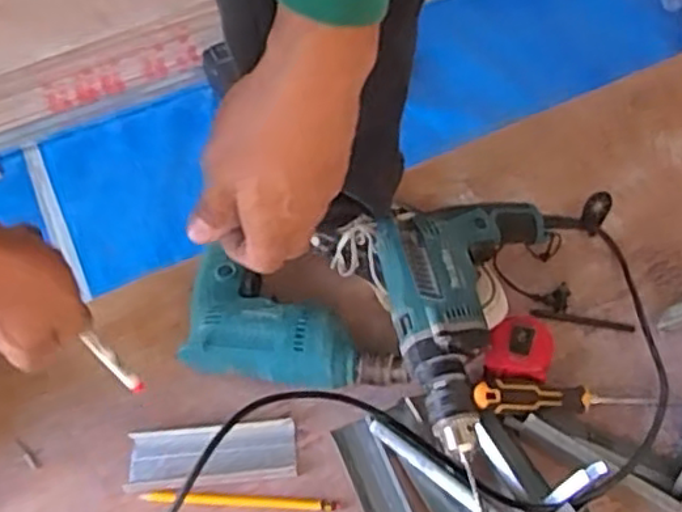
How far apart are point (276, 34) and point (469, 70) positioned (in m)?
1.75

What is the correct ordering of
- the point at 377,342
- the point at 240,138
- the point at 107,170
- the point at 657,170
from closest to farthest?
the point at 240,138, the point at 377,342, the point at 657,170, the point at 107,170

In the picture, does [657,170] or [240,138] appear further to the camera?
[657,170]

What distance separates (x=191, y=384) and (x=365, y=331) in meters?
0.17

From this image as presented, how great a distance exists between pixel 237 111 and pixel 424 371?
0.31 m

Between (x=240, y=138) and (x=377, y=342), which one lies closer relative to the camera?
(x=240, y=138)

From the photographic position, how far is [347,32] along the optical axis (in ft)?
1.24

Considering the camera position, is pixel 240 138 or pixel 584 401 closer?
pixel 240 138

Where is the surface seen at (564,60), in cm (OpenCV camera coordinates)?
(58.0, -50.1, 194.1)

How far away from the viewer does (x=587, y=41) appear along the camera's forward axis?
1951mm

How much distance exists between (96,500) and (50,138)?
4.294ft

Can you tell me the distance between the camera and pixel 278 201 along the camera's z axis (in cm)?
43.1

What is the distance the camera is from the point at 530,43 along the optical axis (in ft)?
6.65

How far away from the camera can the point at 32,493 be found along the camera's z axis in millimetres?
697

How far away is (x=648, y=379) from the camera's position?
2.332ft

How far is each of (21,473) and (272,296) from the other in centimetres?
26.9

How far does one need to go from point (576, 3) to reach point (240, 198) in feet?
6.21

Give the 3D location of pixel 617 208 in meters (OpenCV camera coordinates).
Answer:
(0.305, -0.052, 0.817)

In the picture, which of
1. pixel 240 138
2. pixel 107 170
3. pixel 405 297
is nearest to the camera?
pixel 240 138

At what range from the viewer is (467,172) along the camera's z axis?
0.86 m

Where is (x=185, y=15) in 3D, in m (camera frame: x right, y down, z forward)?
(-0.346, -0.546, 1.823)

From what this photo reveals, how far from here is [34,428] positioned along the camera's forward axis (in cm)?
73.0

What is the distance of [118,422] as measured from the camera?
734mm
